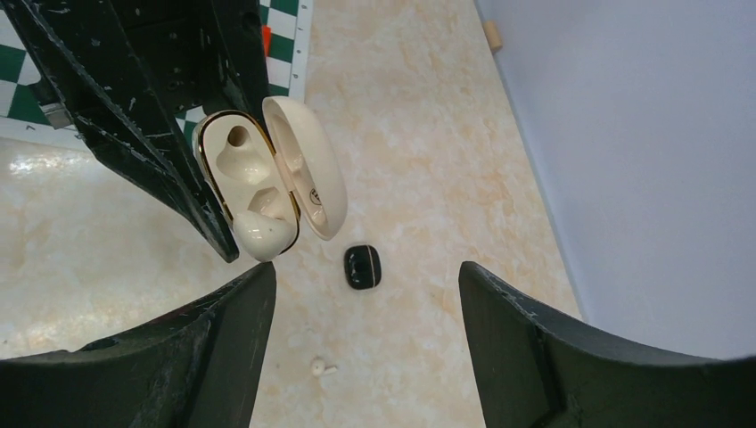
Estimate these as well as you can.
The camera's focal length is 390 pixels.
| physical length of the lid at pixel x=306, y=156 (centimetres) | 4.9 |
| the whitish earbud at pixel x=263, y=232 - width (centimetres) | 1.9 |
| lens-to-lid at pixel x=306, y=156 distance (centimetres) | 12.2 |
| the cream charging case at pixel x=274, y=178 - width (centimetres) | 4.2 |
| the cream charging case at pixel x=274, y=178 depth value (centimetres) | 13.6 |
